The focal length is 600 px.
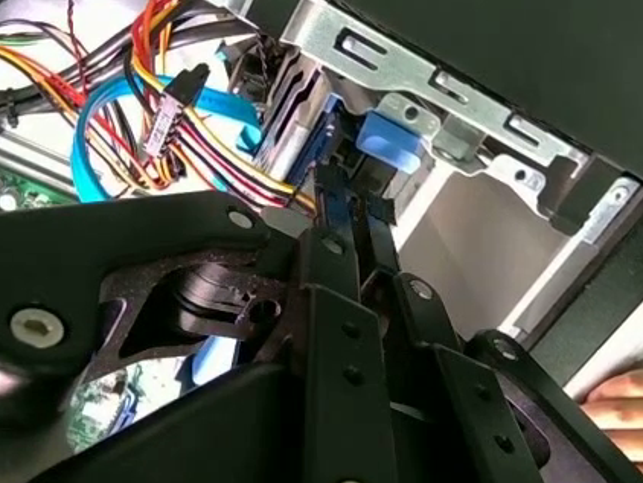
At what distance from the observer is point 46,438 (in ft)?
0.23

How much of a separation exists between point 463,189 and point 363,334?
20.1cm

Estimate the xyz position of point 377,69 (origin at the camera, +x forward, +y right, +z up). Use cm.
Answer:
(14.0, 1.3, 4.0)

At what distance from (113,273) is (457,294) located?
0.19 m

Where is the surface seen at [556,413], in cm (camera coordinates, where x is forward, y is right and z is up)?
(10.9, 4.2, -3.1)

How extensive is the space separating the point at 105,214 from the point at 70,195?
9.68 inches

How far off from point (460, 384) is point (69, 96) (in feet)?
0.62

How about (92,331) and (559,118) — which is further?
(559,118)

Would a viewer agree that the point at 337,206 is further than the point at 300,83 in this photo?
No

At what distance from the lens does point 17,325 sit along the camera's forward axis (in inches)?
2.58

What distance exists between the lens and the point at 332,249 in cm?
12.3

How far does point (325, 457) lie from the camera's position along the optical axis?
0.07 metres

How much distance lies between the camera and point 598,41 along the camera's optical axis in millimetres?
137

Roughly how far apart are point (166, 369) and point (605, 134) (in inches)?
11.38

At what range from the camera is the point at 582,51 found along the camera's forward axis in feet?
0.45

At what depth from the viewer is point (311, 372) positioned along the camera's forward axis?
81mm

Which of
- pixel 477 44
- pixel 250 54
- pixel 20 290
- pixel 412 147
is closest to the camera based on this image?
pixel 20 290

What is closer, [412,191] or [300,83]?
[412,191]

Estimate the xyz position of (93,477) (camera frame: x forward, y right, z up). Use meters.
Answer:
(0.061, -0.024, -0.024)

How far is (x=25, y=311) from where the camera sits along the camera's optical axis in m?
0.07

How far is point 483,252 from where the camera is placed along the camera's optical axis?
0.24 m

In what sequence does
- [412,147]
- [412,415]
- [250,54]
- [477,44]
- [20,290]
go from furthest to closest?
[250,54] > [412,147] > [477,44] > [412,415] > [20,290]

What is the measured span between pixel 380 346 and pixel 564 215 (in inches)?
3.61
